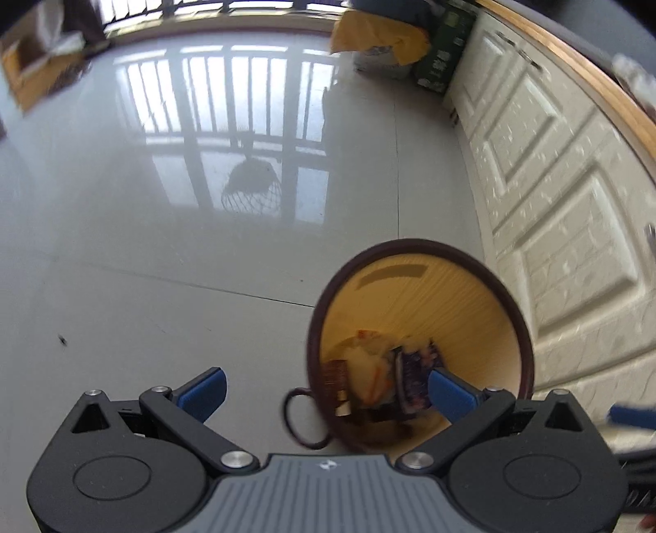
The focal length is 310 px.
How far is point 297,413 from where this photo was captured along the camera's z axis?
1.535 feet

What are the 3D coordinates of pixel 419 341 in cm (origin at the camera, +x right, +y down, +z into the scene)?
(14.3, 6.5, 45.8)

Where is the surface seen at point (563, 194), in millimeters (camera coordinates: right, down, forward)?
(379, -169, 360)

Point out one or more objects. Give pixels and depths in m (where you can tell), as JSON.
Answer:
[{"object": "bin", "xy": [431, 295], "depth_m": 0.384}, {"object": "dark ring", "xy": [303, 417]}, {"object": "yellow bag", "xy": [377, 37]}, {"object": "wrapper", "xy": [414, 369], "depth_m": 0.412}, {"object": "green box", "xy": [446, 49], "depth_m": 0.782}]

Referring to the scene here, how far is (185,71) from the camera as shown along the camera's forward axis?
0.883 meters

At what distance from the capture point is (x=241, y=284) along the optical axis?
546mm

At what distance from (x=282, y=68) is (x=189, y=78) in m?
0.364

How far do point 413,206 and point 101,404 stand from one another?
2.340 feet

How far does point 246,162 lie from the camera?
2.226 feet

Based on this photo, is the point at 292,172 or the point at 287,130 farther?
the point at 287,130

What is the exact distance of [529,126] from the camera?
0.440 metres

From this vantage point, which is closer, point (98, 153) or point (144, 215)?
point (144, 215)

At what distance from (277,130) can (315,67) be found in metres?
0.504

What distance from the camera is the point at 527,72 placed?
1.351ft

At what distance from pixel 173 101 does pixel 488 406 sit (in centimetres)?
114.0

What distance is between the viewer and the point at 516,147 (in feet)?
1.617

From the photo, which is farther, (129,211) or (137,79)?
(137,79)

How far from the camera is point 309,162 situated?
700 millimetres
